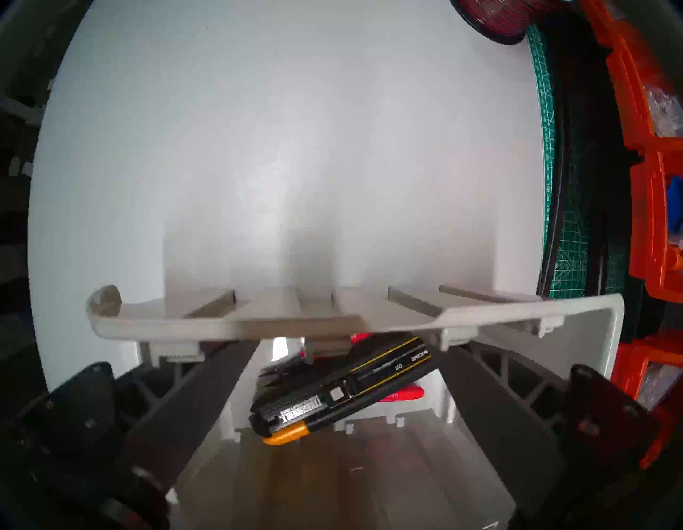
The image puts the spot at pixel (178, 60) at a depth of 15.9 centimetres.
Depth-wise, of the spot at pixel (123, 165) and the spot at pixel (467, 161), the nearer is the spot at pixel (123, 165).
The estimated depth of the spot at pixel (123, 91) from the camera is 15.3 centimetres.
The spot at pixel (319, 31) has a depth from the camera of 17.5 centimetres.
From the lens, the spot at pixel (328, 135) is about 18.4 centimetres away.
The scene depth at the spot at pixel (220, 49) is 16.4 centimetres.
